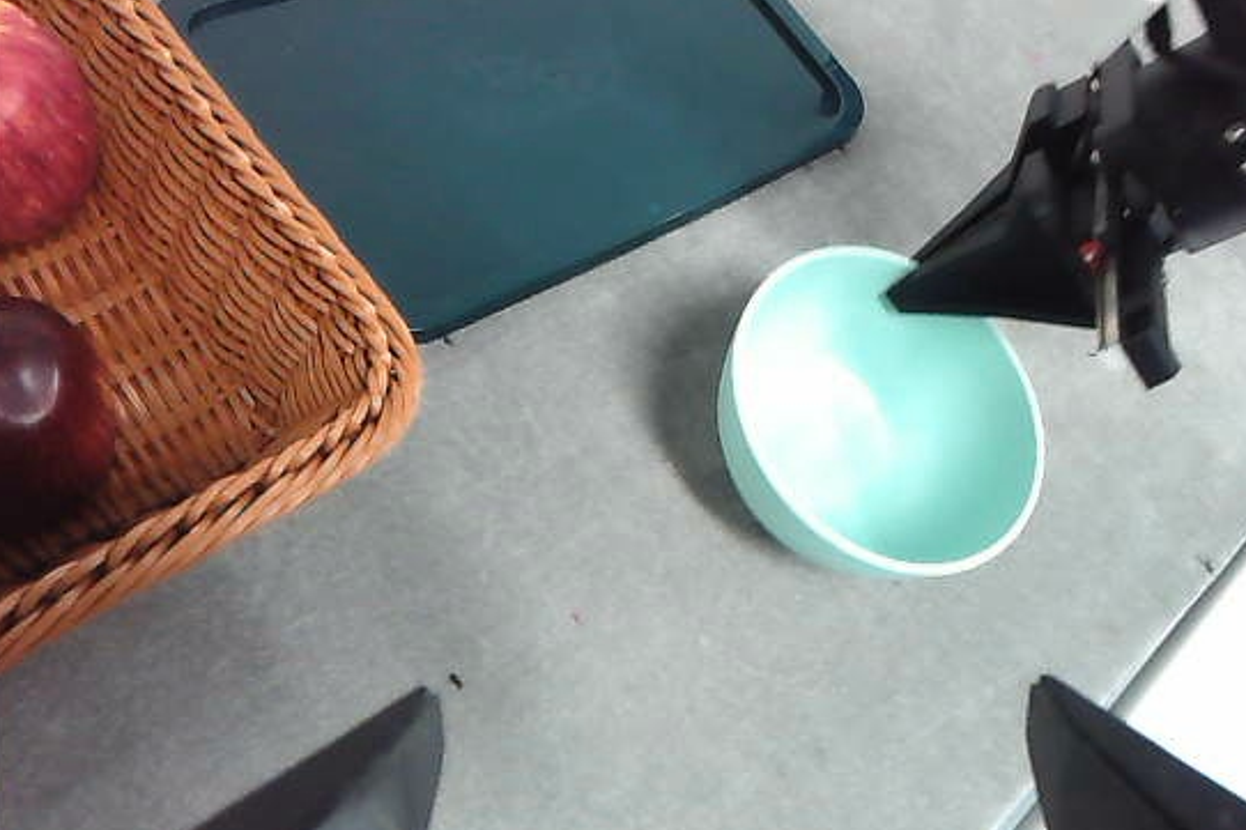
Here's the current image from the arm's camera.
Next: the dark teal tray or the wicker basket, which is closer to the camera?
the wicker basket

Could you tell me the width of the bowl?
around 12.0cm

For my depth test, please say which of the bowl and the plum is the farther object.
the bowl

